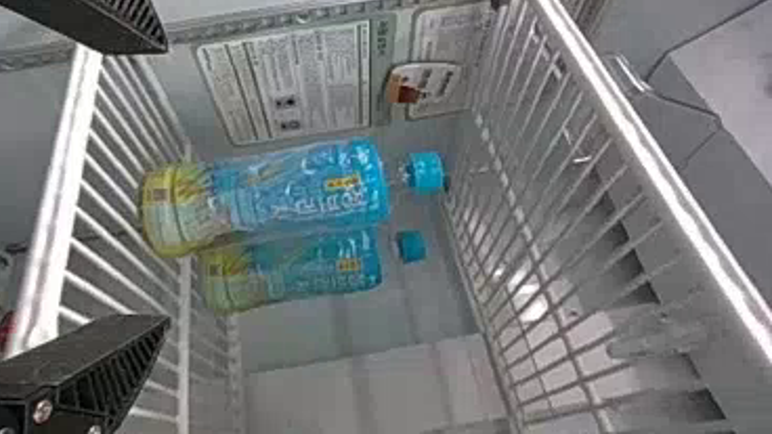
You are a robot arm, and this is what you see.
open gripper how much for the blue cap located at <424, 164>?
2.4 cm
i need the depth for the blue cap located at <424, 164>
32.5 cm
